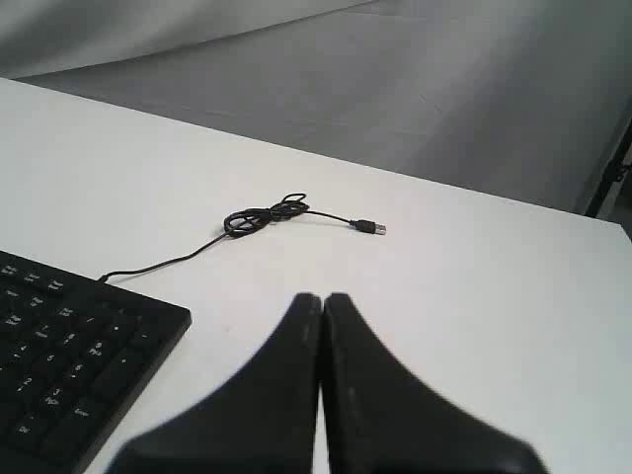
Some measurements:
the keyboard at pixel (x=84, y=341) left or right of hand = Left
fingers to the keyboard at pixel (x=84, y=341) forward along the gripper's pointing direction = 16.4 centimeters
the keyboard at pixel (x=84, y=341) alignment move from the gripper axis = 14.5 centimeters to the left, 10.8 centimeters down
